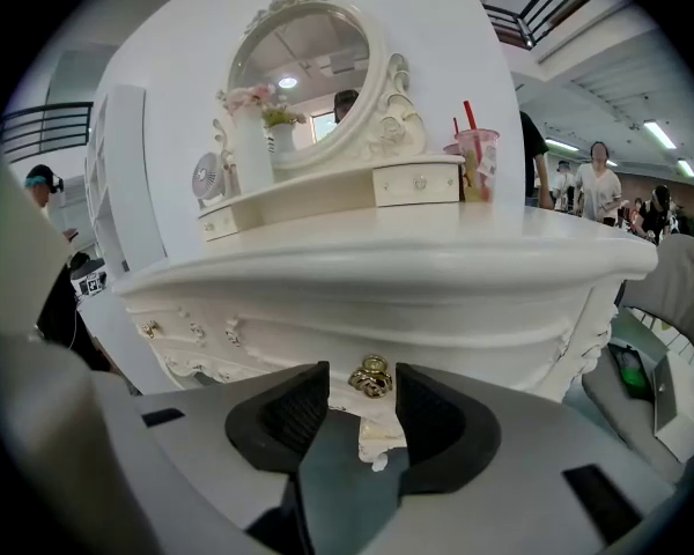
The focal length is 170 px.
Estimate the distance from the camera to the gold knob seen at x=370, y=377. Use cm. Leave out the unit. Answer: 11.1
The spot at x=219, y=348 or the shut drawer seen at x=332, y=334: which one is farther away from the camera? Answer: spot at x=219, y=348
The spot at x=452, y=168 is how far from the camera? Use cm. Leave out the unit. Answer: 27.3
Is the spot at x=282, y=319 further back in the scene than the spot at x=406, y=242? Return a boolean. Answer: True
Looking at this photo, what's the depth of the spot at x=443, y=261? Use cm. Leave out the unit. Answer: 6.1
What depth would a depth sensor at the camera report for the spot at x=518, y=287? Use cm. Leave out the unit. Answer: 5.4
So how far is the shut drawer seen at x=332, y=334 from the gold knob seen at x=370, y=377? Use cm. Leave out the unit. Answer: 4.1
